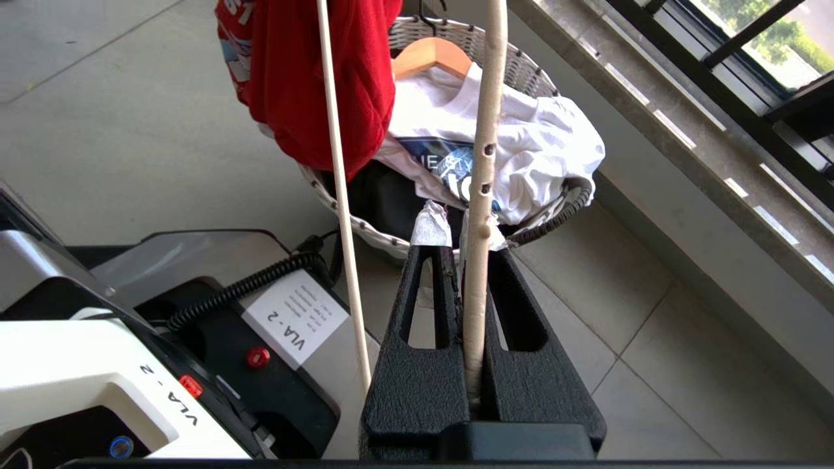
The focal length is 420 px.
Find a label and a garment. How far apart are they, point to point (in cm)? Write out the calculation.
Label: at (296, 314), depth ~ 55.6 cm
Garment: at (551, 148), depth ~ 54.8 cm
Difference in the image plane ~ 39.7 cm
Depth difference = 55.6 - 54.8 = 0.8 cm
Straight-line distance = sqrt(difference in the image plane**2 + depth difference**2) = sqrt(39.7**2 + 0.8**2) = 39.7 cm
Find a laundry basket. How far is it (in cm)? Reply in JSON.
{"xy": [525, 77], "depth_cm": 62.0}
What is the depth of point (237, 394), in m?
0.52
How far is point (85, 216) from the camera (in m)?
0.78
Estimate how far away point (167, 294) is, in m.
0.54
